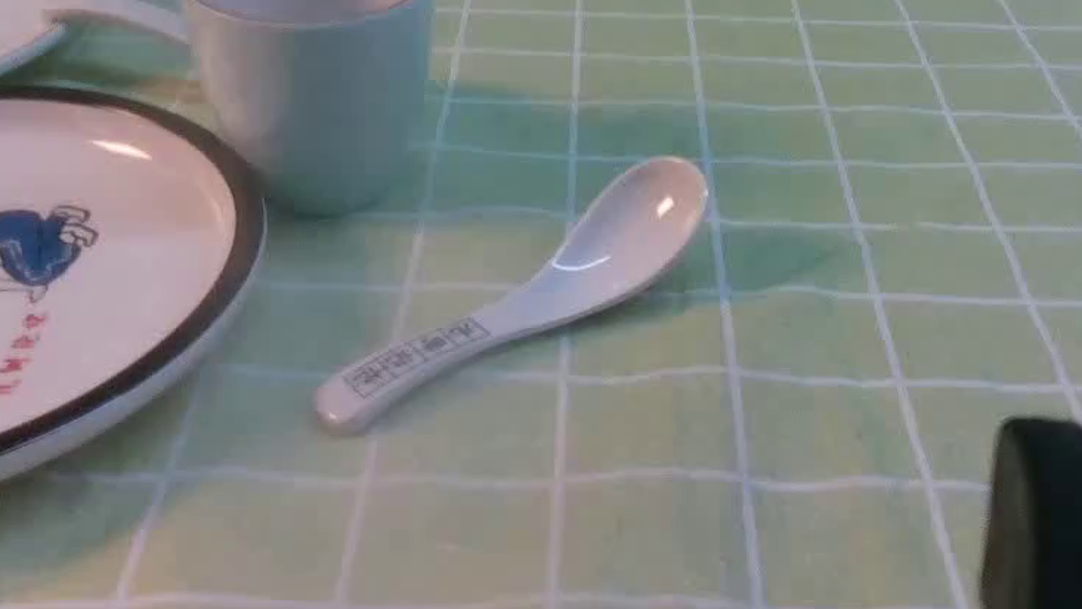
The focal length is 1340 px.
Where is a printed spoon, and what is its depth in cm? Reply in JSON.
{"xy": [532, 293], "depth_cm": 39.8}
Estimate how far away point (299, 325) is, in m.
0.389
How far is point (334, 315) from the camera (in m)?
0.393
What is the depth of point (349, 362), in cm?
37.6
